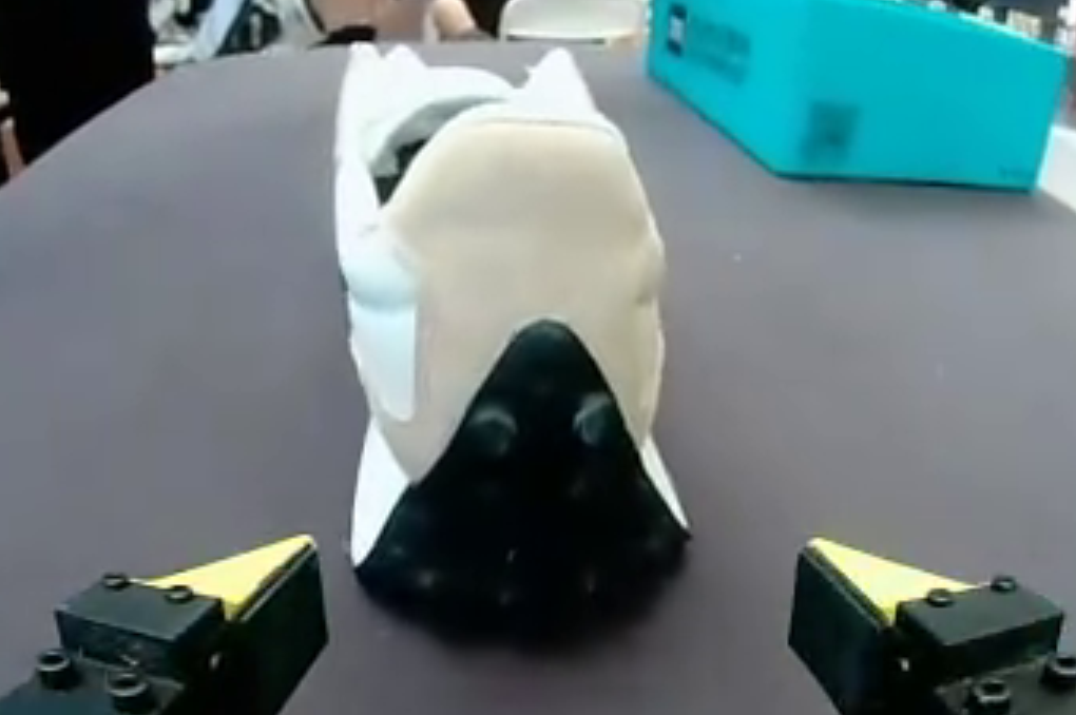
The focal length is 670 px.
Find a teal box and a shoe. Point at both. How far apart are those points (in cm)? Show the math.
Teal box: pixel (843, 83), depth ≈ 43.6 cm
Shoe: pixel (520, 514), depth ≈ 13.9 cm
Gap across the image ≈ 29.8 cm
Depth gap = 43.6 - 13.9 = 29.7 cm
Distance = √(gap across the image² + depth gap²) = √(29.8² + 29.7²) = 42.1 cm
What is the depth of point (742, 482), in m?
0.21
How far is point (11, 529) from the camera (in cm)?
15.6
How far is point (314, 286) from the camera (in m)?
0.30
